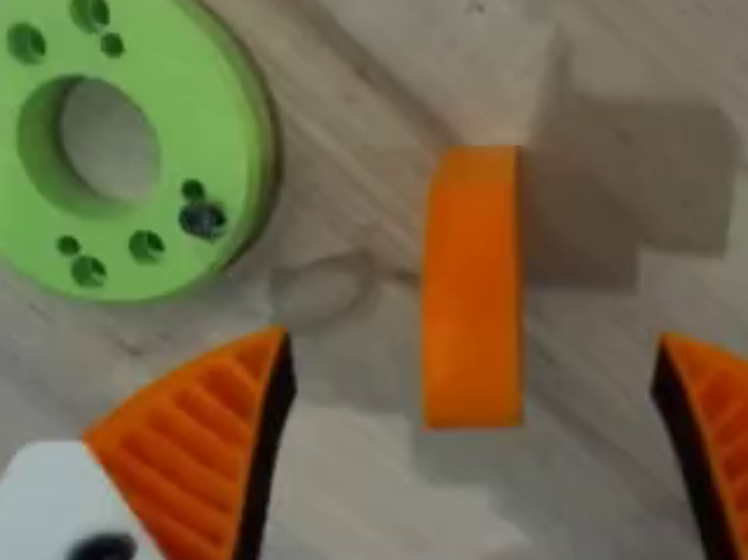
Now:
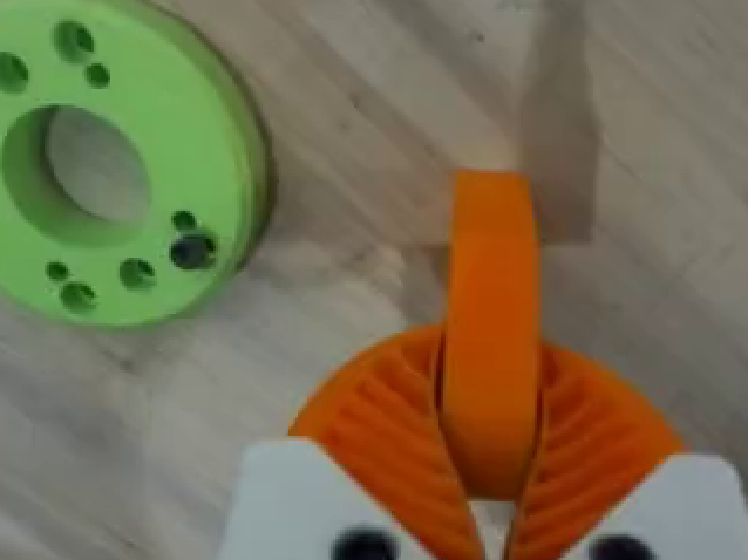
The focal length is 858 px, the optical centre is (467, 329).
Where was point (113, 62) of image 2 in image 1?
[128, 31]
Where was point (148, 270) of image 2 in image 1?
[158, 243]
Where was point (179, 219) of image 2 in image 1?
[188, 188]
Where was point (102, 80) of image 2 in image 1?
[116, 50]
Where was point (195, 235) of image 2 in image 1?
[204, 204]
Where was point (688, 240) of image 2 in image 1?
[687, 207]
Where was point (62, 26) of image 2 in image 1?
out of view
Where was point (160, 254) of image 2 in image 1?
[169, 223]
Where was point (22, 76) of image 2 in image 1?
[39, 46]
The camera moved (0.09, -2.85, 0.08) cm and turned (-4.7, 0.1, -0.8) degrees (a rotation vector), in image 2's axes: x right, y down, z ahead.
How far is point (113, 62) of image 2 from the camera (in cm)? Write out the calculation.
Match in image 1: (128, 31)
Lens distortion: small
Without the rotation = (128, 31) rotated by (4.7, -0.1, 0.8) degrees = (120, -56)
Disparity in y = -56 − 62 = -118 px
Pixels from centre = -56 − 329 = -385 px
Depth = (focal length × move down − pixels from centre × move ahead) ÷ disparity = (858 × (-2.85) − (-385) × 0.08) ÷ (-118) = (-2445.3 − (-30.8)) ÷ (-118) = -2414.5 ÷ (-118) = 20.5 cm
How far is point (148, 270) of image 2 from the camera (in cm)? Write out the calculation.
Match in image 1: (158, 243)
Lens distortion: small
Without the rotation = (158, 243) rotated by (4.7, -0.1, 0.8) degrees = (154, 167)
Disparity in y = 167 − 270 = -103 px
Pixels from centre = 167 − 329 = -162 px
Depth = (focal length × move down − pixels from centre × move ahead) ÷ disparity = (858 × (-2.85) − (-162) × 0.08) ÷ (-103) = (-2445.3 − (-12.96)) ÷ (-103) = -2432.34 ÷ (-103) = 23.6 cm
